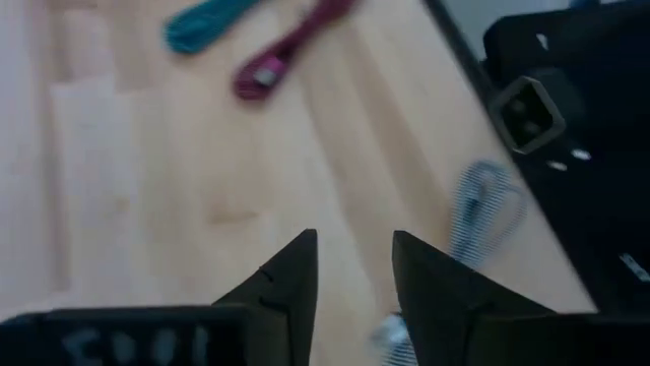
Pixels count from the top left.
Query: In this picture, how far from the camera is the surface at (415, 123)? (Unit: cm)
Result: 26.3 centimetres
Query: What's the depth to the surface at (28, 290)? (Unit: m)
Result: 0.198 metres
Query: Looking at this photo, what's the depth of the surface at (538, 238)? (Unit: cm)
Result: 23.8 centimetres
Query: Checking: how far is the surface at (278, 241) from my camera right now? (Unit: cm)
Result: 22.1 centimetres
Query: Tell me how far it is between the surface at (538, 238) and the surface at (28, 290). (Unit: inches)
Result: 13.4 inches
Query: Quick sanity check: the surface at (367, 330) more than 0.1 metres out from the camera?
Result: Yes
